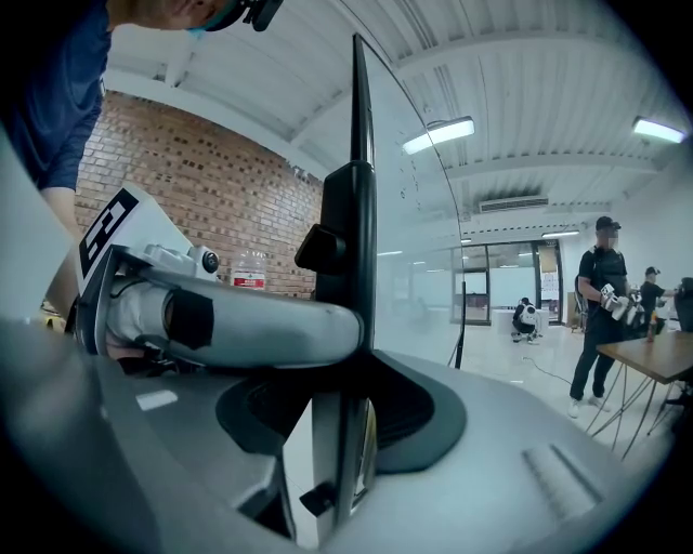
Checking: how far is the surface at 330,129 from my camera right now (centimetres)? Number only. 129.9
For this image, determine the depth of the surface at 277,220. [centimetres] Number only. 128.9
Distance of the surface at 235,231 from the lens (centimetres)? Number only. 101.3
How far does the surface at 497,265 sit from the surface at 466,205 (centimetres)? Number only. 180.2
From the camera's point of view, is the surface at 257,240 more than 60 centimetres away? yep
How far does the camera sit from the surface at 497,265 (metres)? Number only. 3.002
